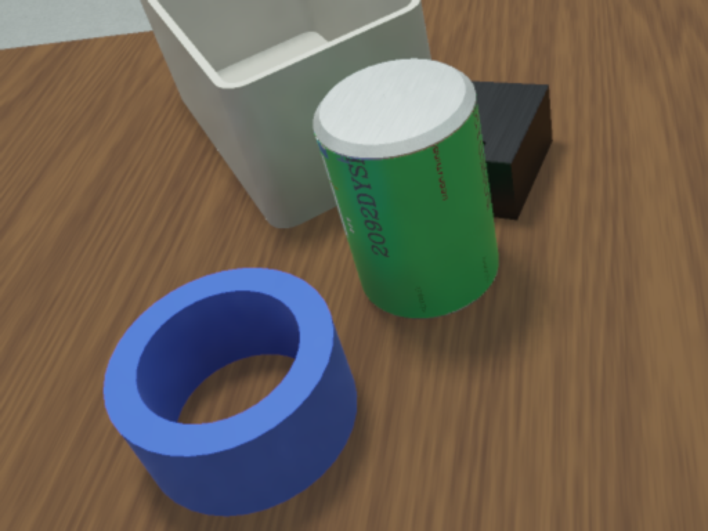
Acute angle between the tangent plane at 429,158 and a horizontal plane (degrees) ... 90
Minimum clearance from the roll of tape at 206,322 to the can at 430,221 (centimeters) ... 3.2
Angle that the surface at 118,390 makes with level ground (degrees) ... 0
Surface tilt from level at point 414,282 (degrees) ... 90
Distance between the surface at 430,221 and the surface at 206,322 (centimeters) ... 12.2
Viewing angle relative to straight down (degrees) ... 48
